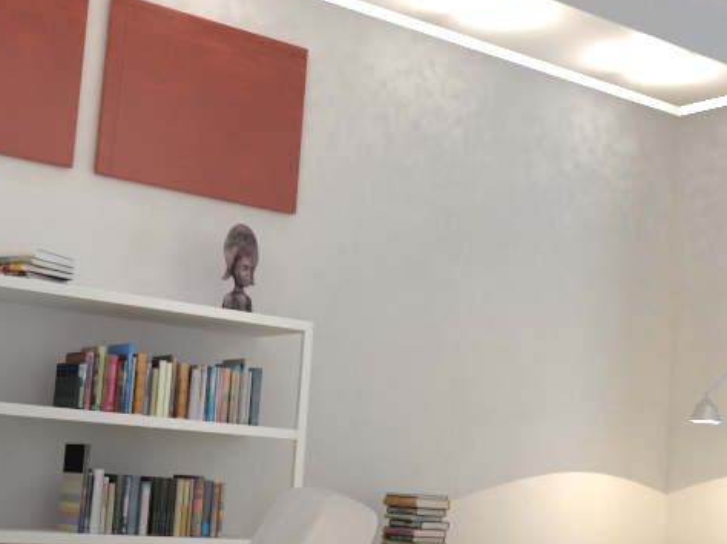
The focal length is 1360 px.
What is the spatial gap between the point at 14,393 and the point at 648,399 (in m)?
3.75

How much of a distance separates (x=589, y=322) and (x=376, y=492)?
1717 mm

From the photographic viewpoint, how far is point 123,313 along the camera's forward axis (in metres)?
5.60

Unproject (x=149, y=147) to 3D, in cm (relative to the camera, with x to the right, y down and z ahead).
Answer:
(-92, -53, 591)

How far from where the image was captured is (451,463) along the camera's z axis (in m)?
6.80

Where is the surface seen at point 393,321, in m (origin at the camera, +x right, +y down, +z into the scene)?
(0.15, 0.24, 6.66)

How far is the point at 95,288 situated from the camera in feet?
18.8

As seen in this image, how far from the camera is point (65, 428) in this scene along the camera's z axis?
5602mm

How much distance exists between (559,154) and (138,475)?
3215 millimetres

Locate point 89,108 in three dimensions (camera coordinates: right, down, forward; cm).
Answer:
(-116, -69, 580)

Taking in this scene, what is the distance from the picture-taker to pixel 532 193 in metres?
7.30

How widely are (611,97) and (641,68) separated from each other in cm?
35

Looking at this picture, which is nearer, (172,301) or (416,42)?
(172,301)

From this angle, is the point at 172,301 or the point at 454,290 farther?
the point at 454,290

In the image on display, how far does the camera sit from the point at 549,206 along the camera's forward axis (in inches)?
290

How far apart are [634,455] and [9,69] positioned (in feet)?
13.2

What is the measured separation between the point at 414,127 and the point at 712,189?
2.00 m

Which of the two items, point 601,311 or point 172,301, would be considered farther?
point 601,311

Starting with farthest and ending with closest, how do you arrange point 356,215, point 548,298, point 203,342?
point 548,298 → point 356,215 → point 203,342

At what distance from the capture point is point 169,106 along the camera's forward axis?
5983 mm

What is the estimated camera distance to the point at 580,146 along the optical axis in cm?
755

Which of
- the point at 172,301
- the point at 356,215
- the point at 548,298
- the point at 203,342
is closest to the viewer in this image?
the point at 172,301

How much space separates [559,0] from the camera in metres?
6.53
